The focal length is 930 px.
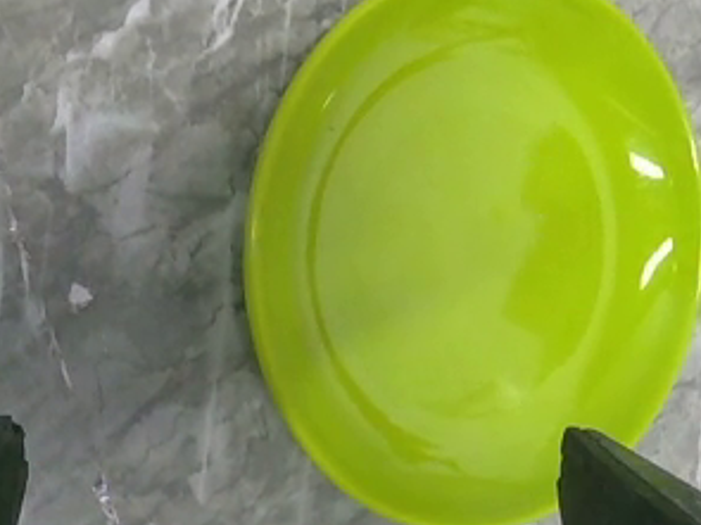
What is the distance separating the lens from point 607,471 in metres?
0.123

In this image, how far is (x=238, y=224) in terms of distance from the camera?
0.229 m

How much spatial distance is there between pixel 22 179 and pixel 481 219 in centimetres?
12.1

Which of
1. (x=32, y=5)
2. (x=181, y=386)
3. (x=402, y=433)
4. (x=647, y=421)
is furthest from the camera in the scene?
(x=647, y=421)

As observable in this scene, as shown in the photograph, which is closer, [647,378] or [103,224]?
[103,224]

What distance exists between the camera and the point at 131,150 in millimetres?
215

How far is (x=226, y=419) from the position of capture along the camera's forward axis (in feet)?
0.755

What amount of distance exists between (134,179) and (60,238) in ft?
0.072

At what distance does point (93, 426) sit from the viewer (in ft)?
0.701

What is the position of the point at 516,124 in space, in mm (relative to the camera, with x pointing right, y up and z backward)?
(46, 38, -261)

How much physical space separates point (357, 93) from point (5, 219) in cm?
8.9

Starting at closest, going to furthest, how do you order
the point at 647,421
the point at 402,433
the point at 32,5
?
the point at 32,5
the point at 402,433
the point at 647,421

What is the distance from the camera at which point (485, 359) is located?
26.2cm

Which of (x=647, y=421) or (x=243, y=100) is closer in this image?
(x=243, y=100)

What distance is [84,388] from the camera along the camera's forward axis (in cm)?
21.2

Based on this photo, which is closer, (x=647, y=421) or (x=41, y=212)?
(x=41, y=212)

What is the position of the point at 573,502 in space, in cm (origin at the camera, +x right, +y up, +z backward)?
(3.4, -3.6, -13.8)

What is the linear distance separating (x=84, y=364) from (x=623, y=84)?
168 millimetres

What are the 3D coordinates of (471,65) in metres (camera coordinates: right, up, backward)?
(0.032, 0.052, -0.252)

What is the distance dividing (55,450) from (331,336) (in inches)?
2.85

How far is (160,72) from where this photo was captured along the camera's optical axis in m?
0.217

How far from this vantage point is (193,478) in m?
0.227

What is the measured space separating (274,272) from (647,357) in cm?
12.7
